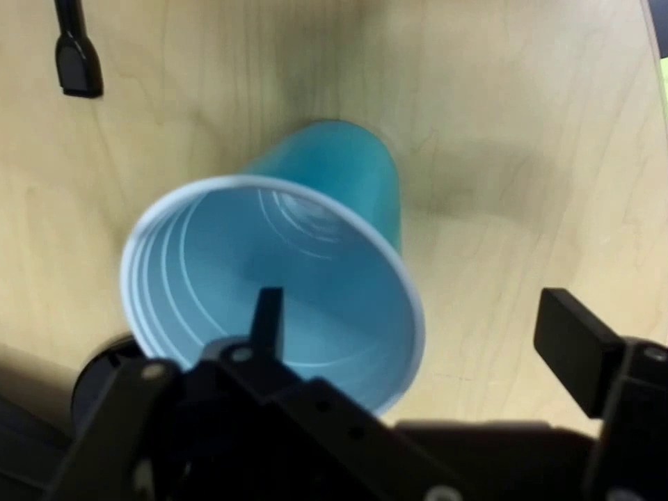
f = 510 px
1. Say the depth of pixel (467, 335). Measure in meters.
0.292 meters.
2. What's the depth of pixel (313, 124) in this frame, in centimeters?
23.8 centimeters.
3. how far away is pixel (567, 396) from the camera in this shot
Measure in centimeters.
30.1 centimeters.
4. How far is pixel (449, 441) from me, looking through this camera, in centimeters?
9.2 centimeters.
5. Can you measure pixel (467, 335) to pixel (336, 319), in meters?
0.116 meters.
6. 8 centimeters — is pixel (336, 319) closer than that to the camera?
No.
